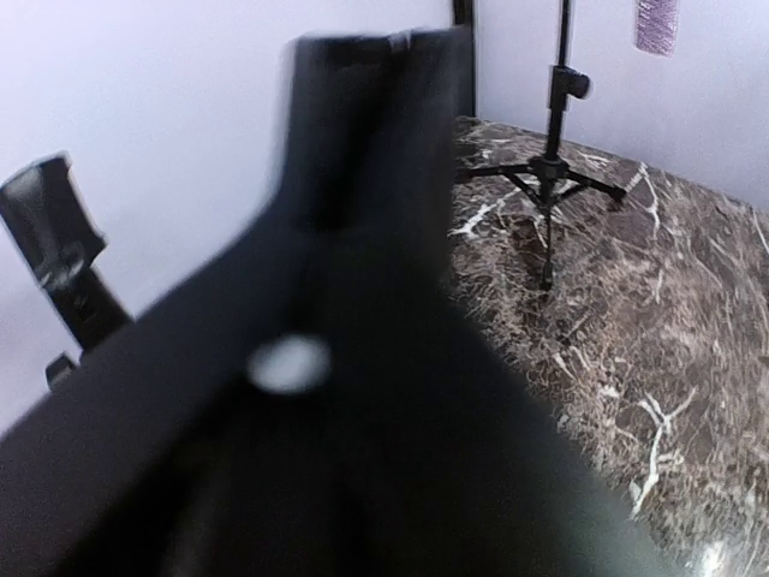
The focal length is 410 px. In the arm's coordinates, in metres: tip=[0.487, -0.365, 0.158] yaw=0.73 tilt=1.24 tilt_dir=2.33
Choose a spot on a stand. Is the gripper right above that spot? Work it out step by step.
Stand: pixel (548, 167)
Where the gripper would land: (410, 576)
Offset right in the image: about 0.154 m
Offset up in the image: about 0.305 m
Image right, in the arm's axes = (cos(yaw), sin(yaw)) = (cos(0.73), sin(0.73)) = (0.745, 0.667)
Image up, in the arm's axes = (-sin(yaw), cos(yaw)) = (-0.667, 0.745)
Move = offset right * image right + offset up * image up = 0.154 * (0.745, 0.667) + 0.305 * (-0.667, 0.745) = (-0.089, 0.330) m
New position = tip + move = (0.487, -0.365) + (-0.089, 0.330) = (0.398, -0.035) m
Length of the move = sqrt((-0.089)^2 + 0.330^2) = 0.342 m
Lined up (within 0.02 m)? 0.342 >= 0.02, so no
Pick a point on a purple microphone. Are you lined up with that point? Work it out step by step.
Purple microphone: pixel (655, 23)
Where the gripper would land: (410, 576)
Offset right in the image: about 0.246 m
Offset up in the image: about 0.299 m
Image right, in the arm's axes = (cos(yaw), sin(yaw)) = (cos(0.73), sin(0.73)) = (0.745, 0.667)
Image up, in the arm's axes = (-sin(yaw), cos(yaw)) = (-0.667, 0.745)
Move = offset right * image right + offset up * image up = 0.246 * (0.745, 0.667) + 0.299 * (-0.667, 0.745) = (-0.016, 0.387) m
New position = tip + move = (0.487, -0.365) + (-0.016, 0.387) = (0.471, 0.022) m
Length of the move = sqrt((-0.016)^2 + 0.387^2) = 0.387 m
Lined up (within 0.02 m)? 0.387 >= 0.02, so no
